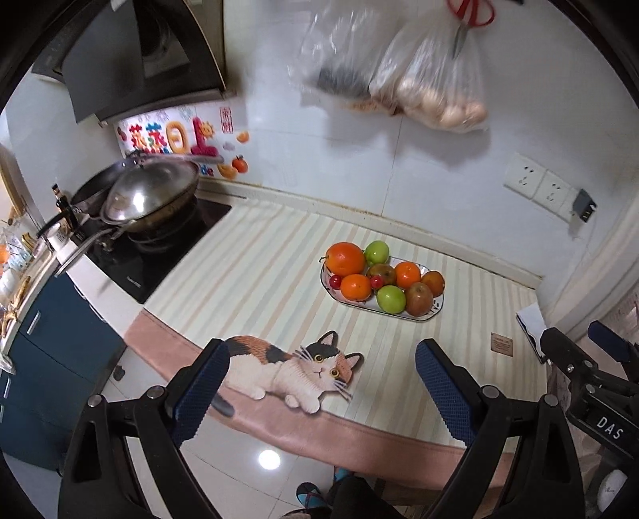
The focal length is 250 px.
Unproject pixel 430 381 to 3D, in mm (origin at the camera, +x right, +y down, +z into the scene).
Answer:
(50, 50, 96)

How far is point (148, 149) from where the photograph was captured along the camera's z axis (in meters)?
0.74

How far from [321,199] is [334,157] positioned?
5.38 inches

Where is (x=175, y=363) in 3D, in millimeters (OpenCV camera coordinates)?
(-285, 181, 393)

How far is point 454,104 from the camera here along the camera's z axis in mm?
297

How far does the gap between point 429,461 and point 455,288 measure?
403mm

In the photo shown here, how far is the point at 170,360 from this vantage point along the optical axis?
395 mm

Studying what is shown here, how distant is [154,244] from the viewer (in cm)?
55.9

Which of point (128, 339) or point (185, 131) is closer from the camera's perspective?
point (128, 339)

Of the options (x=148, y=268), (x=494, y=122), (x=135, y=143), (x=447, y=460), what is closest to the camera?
(x=447, y=460)

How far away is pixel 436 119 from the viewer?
333mm

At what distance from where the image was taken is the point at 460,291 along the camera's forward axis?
1.762 ft

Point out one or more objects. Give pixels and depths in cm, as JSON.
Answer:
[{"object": "lid", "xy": [149, 195], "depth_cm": 46.9}, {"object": "white oval plate", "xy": [432, 315], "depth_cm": 45.9}]

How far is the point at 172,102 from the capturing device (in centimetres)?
45.2

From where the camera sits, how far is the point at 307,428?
1.121 ft

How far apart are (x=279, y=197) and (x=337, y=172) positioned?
207 mm

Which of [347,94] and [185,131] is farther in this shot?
[185,131]

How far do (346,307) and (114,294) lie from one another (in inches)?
23.68
